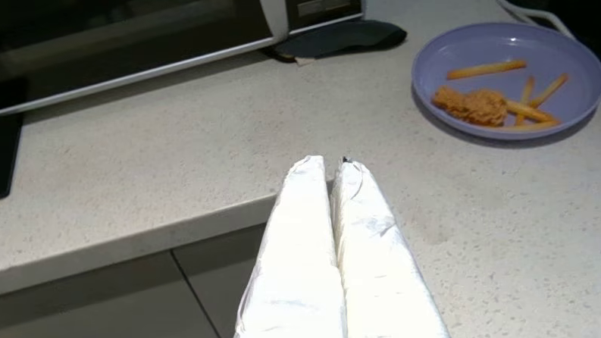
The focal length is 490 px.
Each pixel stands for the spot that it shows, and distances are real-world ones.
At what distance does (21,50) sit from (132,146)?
0.16 meters

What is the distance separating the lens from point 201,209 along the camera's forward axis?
50.3 cm

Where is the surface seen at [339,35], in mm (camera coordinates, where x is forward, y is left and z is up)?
(631, -47, 168)

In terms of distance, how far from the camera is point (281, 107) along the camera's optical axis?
1.937ft

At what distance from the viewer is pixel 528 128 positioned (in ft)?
1.60

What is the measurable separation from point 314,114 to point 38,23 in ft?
1.05

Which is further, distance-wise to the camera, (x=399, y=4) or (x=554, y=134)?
(x=399, y=4)

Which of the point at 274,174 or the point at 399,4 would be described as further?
the point at 399,4

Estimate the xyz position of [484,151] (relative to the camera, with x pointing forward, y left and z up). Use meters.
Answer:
(0.497, -0.182, 0.017)

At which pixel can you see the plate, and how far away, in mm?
(508, 79), 566 mm

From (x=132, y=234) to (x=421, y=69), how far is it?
368mm

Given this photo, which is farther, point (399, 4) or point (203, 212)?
point (399, 4)

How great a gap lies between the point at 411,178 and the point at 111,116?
396 millimetres

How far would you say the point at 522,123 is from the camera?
51.0cm

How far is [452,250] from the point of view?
42.9 cm

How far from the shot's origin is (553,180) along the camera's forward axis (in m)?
0.46

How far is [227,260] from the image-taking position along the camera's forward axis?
0.54m

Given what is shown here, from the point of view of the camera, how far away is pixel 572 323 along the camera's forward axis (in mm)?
374
